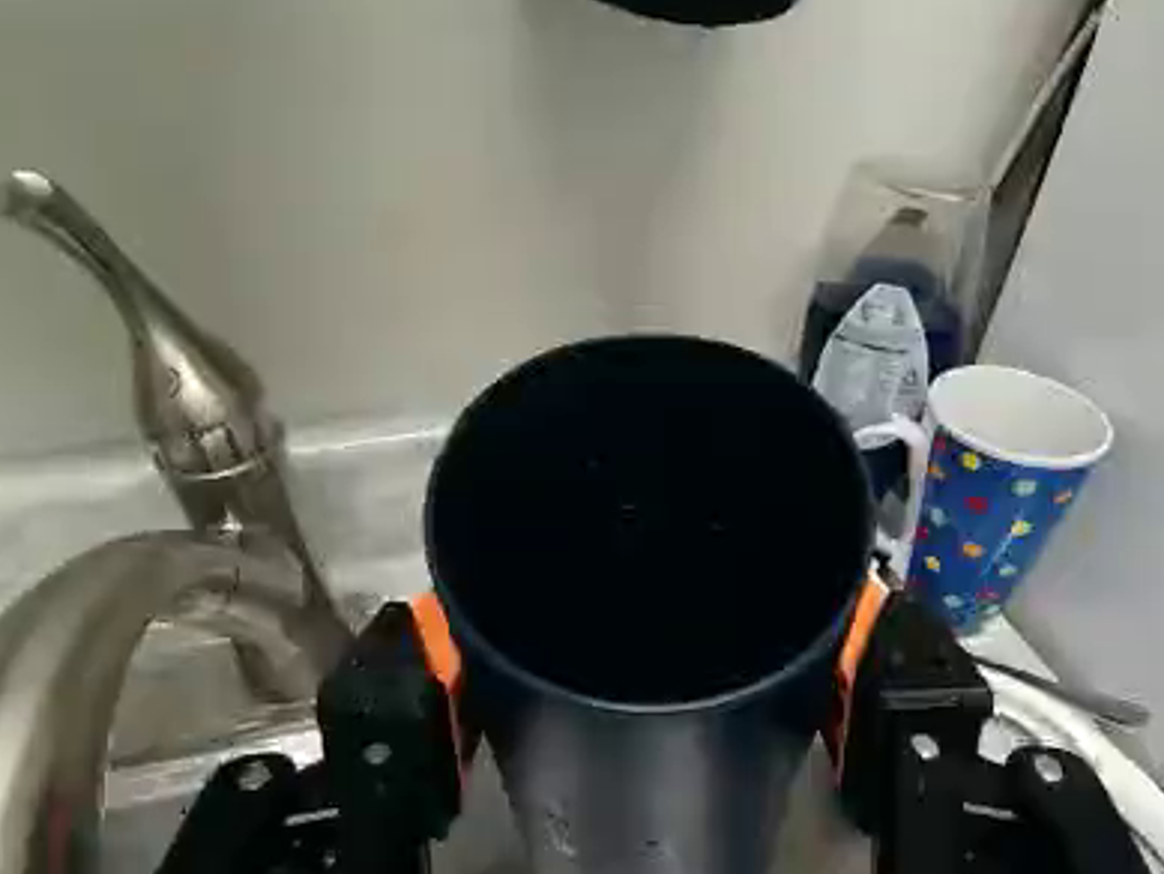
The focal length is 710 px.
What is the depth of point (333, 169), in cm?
34.0
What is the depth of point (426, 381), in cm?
42.3
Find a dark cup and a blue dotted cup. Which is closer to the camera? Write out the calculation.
Dark cup: pixel (647, 513), depth ~ 16.2 cm
Blue dotted cup: pixel (1006, 444), depth ~ 35.4 cm
Comparison: 16.2 < 35.4
Closer to the camera: dark cup
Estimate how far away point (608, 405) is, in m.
0.150
